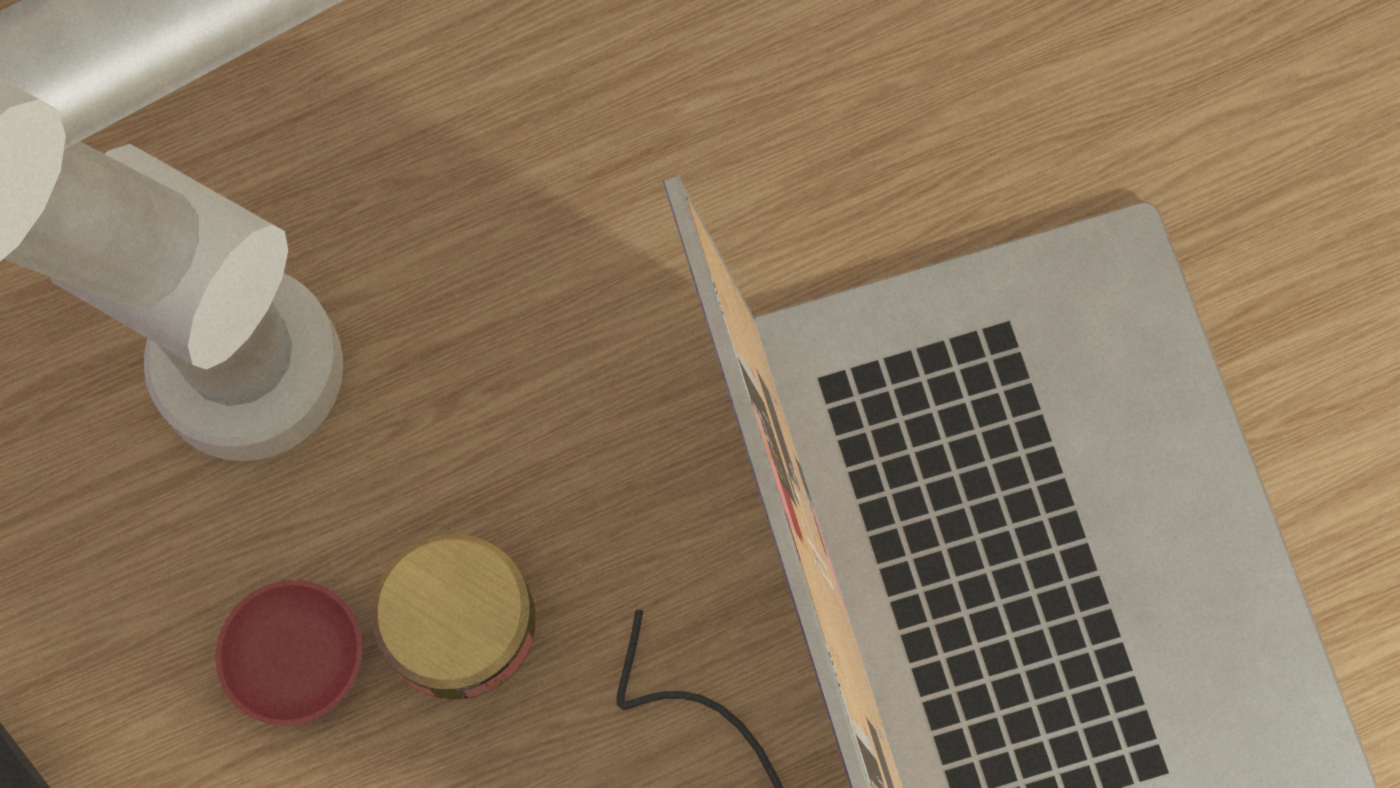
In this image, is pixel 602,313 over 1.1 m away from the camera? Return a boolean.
true
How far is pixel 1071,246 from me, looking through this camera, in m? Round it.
1.5 m
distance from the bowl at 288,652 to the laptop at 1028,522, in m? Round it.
0.4 m
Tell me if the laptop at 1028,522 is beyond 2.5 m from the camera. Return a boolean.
false
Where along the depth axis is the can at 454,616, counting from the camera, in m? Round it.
1.4 m
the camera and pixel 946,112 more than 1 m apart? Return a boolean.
true
